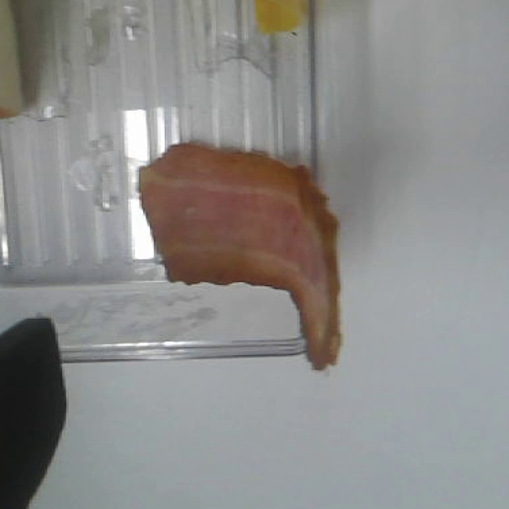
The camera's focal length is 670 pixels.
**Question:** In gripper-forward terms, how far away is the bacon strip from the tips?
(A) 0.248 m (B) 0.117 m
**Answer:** (B) 0.117 m

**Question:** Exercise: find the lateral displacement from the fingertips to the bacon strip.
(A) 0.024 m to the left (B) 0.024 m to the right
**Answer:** (A) 0.024 m to the left

